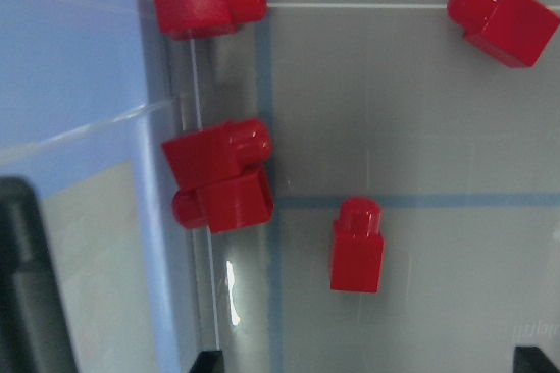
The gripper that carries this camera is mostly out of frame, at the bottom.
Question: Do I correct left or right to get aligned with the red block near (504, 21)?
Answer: right

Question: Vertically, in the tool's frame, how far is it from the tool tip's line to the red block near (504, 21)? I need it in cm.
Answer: up by 14

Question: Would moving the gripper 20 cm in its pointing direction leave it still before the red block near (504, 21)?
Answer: no

